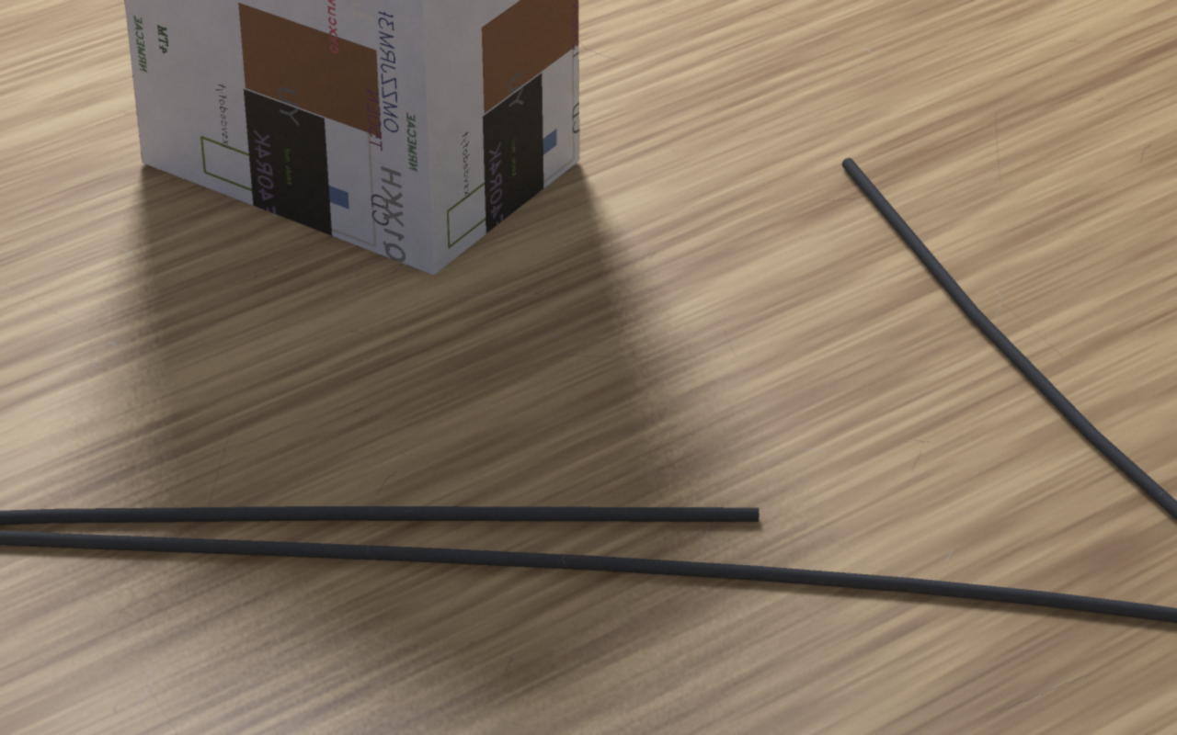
Q1. Where along the depth axis is point <1027, 68>, counting from the camera, in inches? A rough figure will do. Number only.
A1. 31

Q2. Is the camera more than 60 in away from point <531, 17>?
A2. no

Q3. How far away from the viewer does point <1117, 466> sit, in inches? A rough figure will do. Number only.
A3. 25

Q4. Which of point <400, 232> and point <853, 582> is the camera farther from?
A4. point <400, 232>

Q5. Depth estimate for point <399, 120>, please. (in inches) A rough figure will do. Number only.
A5. 27

Q6. I'd like the distance from the camera to point <758, 299>. (in inches) A rough figure will do. Number only.
A6. 27

